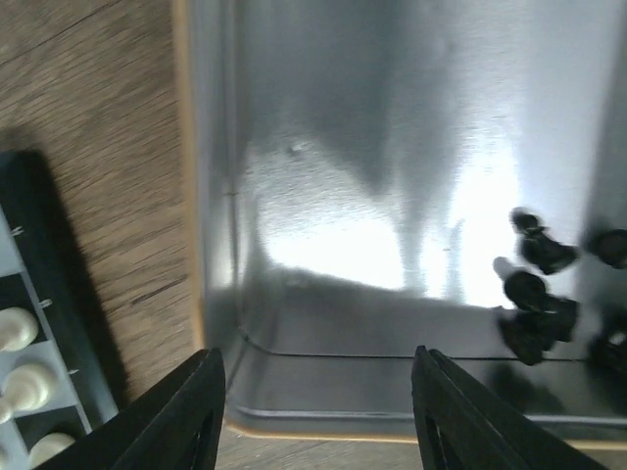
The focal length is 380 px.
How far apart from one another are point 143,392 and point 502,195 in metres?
0.19

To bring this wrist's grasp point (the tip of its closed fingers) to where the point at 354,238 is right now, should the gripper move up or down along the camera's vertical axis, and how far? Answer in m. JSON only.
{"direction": "up", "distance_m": 0.033}

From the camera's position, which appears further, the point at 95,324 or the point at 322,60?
the point at 95,324

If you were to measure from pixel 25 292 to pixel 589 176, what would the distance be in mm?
238

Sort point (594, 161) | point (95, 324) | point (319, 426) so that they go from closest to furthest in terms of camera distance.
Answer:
point (319, 426) < point (594, 161) < point (95, 324)

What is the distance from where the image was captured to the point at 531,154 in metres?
0.15

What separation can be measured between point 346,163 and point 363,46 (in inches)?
1.78

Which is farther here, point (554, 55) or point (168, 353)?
point (168, 353)

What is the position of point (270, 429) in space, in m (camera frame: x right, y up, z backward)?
(-0.014, -0.065, -0.127)

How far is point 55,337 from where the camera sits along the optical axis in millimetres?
161

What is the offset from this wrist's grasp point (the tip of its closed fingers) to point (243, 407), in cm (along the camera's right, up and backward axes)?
(-2.5, -2.6, -3.7)

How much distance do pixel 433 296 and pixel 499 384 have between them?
0.149ft

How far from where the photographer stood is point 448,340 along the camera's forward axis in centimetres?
17.3

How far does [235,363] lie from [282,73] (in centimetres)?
11.8

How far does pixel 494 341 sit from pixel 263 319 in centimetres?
10.5

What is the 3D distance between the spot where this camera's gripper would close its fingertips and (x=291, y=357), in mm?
82

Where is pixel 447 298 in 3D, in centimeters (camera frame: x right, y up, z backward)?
(6.0, -2.8, -16.9)

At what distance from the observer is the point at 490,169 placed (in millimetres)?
157

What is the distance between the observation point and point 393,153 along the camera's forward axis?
0.16m

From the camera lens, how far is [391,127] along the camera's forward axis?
0.15 metres

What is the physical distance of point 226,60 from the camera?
151mm

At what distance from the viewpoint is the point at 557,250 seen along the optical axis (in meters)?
0.15

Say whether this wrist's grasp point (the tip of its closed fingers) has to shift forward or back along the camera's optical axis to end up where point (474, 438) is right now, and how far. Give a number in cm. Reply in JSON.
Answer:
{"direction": "back", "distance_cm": 3.6}

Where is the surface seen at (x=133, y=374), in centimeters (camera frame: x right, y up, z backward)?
(-8.6, -6.7, -18.2)

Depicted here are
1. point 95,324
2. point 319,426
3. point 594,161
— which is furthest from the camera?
point 95,324

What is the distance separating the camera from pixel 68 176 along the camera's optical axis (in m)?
0.16

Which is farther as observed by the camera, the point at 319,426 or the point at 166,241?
the point at 166,241
